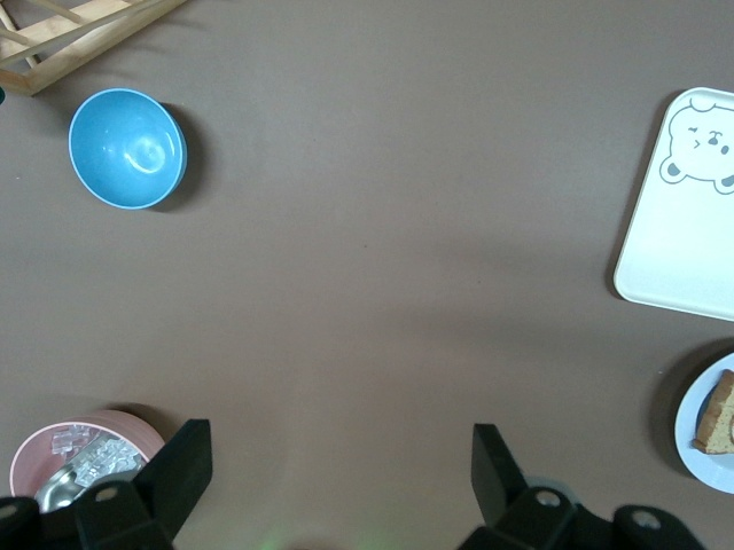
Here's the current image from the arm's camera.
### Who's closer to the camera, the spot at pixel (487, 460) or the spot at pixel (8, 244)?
spot at pixel (487, 460)

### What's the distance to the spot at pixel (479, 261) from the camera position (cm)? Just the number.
58.0

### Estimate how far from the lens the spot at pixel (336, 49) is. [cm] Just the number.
53.2

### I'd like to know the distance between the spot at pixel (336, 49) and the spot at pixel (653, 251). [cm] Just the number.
47.3

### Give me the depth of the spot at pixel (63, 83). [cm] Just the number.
54.8

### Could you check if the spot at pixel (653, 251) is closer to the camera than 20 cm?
no

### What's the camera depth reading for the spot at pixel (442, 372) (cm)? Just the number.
61.3

